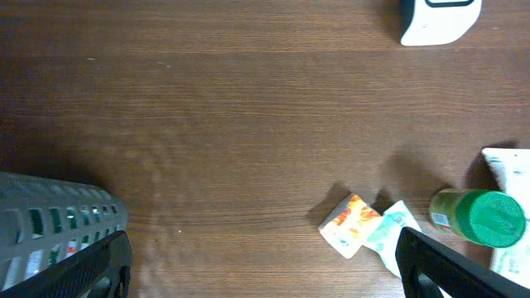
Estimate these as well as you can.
If something struck the green round lid at (490, 214) on its left as seen in the photo, would the green round lid at (490, 214) move toward the middle or the edge of the frame? Format: JSON
Answer: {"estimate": "the edge"}
Should an alarm that triggers when the green round lid at (490, 214) is right of the gripper in the camera view stay silent? Format: JSON
Answer: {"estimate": "no"}
